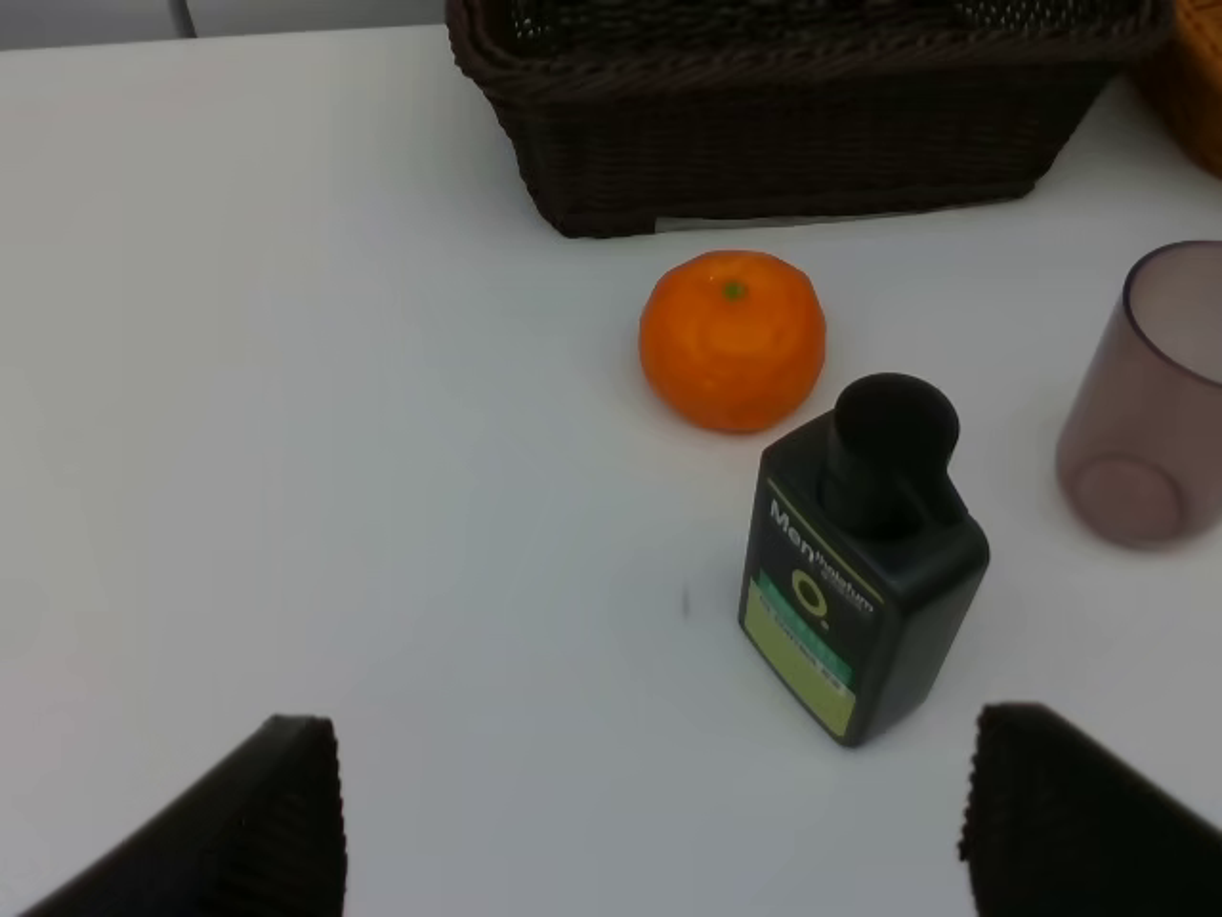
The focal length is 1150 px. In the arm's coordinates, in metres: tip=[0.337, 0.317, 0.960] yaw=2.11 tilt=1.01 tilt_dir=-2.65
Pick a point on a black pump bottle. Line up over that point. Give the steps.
Black pump bottle: at (860, 574)
Spot straight below the gripper: below the picture
Gap right in the picture ≈ 0.075 m
Gap up in the picture ≈ 0.109 m
Picture right, in the arm's axes = (cos(yaw), sin(yaw)) = (cos(2.11), sin(2.11)) = (-0.513, 0.858)
Picture up, in the arm's axes = (-sin(yaw), cos(yaw)) = (-0.858, -0.513)
Move = gap right × picture right + gap up × picture up = 0.075 × (-0.513, 0.858) + 0.109 × (-0.858, -0.513) = (-0.132, 0.008) m
New position = tip + move = (0.337, 0.317) + (-0.132, 0.008) = (0.205, 0.325) m
Length of the move = √((-0.132)² + 0.008²) = 0.132 m
Lined up to begin with (within 0.02 m)? 0.132 ≥ 0.02, so no
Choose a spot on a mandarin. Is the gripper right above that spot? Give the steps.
Mandarin: at (730, 339)
Spot straight below the gripper: below the picture
Gap right in the picture ≈ 0.055 m
Gap up in the picture ≈ 0.240 m
Picture right, in the arm's axes = (cos(yaw), sin(yaw)) = (cos(2.11), sin(2.11)) = (-0.513, 0.858)
Picture up, in the arm's axes = (-sin(yaw), cos(yaw)) = (-0.858, -0.513)
Move = gap right × picture right + gap up × picture up = 0.055 × (-0.513, 0.858) + 0.240 × (-0.858, -0.513) = (-0.234, -0.076) m
New position = tip + move = (0.337, 0.317) + (-0.234, -0.076) = (0.103, 0.241) m
Length of the move = √((-0.234)² + (-0.076)²) = 0.246 m
Lined up (within 0.02 m)? 0.246 ≥ 0.02, so no
